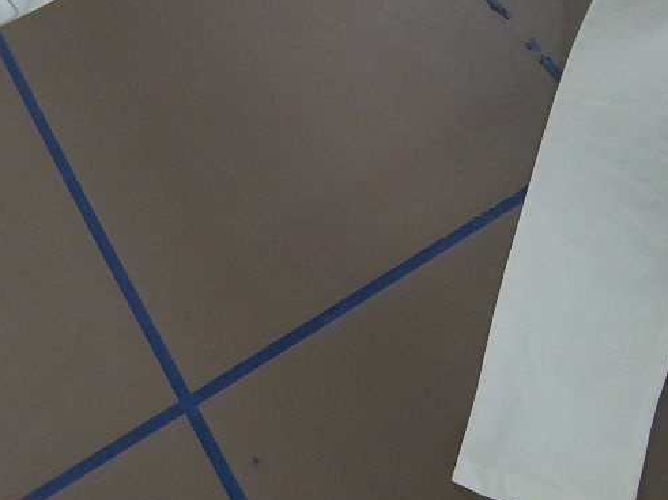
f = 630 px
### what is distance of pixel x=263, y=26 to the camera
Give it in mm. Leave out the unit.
575

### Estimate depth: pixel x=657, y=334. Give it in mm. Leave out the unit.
471

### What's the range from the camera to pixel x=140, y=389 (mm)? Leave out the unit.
475

